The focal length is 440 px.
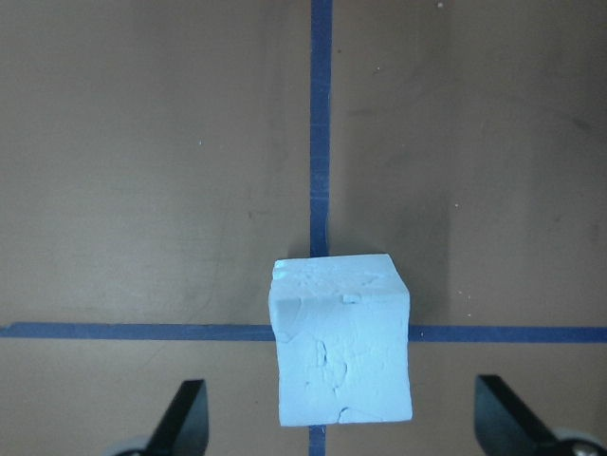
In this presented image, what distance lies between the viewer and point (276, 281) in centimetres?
20.1

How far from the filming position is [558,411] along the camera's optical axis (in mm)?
257

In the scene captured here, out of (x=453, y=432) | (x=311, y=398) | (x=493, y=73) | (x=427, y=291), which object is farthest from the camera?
(x=453, y=432)

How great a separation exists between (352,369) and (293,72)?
0.141m

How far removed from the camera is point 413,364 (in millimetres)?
252

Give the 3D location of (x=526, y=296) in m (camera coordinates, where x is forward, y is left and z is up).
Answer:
(0.240, -0.121, -0.038)

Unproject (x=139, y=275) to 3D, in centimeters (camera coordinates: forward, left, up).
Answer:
(24.2, 9.1, -2.6)

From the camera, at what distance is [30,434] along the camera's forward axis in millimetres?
268

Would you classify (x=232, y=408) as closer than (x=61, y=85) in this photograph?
No

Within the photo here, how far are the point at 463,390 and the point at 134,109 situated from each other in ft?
0.776

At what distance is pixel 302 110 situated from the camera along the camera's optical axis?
220mm

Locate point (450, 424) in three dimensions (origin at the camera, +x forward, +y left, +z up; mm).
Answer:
(260, -85, -116)

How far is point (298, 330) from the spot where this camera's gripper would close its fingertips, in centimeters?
3.2

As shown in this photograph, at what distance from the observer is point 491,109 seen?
21.8 cm

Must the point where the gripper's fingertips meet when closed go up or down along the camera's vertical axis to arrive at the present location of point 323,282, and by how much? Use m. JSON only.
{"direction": "up", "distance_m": 0.033}

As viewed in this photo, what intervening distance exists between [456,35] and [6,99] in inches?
8.86

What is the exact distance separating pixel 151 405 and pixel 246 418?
57 mm

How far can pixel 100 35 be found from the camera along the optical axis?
0.699ft

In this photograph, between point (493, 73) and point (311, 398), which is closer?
point (311, 398)

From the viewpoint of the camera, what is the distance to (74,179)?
230 mm

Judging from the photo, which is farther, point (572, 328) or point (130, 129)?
point (572, 328)

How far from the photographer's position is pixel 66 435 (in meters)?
0.267

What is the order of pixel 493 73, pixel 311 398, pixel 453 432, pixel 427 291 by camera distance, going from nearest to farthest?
pixel 311 398 → pixel 493 73 → pixel 427 291 → pixel 453 432

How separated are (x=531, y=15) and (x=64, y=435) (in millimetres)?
346

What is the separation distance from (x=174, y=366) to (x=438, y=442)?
16.3 centimetres

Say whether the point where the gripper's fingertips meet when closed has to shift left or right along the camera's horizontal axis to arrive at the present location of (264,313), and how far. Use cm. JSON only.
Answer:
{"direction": "left", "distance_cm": 3.5}

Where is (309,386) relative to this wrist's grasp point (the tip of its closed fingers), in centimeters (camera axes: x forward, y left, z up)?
(3.0, 1.0, -1.0)
